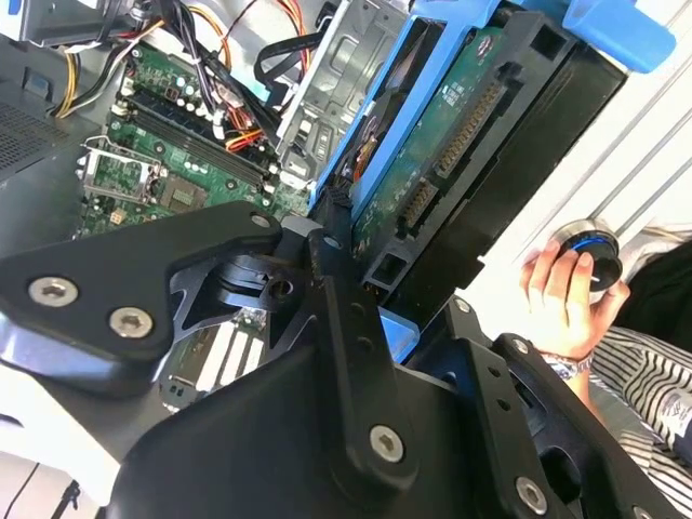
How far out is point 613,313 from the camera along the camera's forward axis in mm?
465

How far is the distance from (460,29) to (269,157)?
1.011 feet

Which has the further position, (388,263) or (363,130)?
(363,130)

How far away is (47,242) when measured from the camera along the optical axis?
42.3 cm

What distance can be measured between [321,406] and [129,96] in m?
0.38

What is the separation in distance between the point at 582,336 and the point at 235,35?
457mm

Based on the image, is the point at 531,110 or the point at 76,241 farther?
the point at 531,110

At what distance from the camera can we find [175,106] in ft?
1.26

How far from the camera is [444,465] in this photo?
7.2 centimetres

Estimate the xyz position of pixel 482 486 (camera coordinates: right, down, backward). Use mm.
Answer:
(22, 37, -68)

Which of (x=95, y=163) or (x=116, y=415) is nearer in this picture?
(x=116, y=415)

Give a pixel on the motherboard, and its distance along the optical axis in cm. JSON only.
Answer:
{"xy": [162, 162], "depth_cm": 42.1}

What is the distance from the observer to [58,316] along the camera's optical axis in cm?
6.0

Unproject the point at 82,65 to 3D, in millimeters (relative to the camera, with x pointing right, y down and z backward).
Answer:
(-237, -175, -385)

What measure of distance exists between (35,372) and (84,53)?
1.379 feet

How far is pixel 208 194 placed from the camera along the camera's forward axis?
1.435 ft

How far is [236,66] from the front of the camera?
39.0cm

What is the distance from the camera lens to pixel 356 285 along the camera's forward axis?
98 millimetres
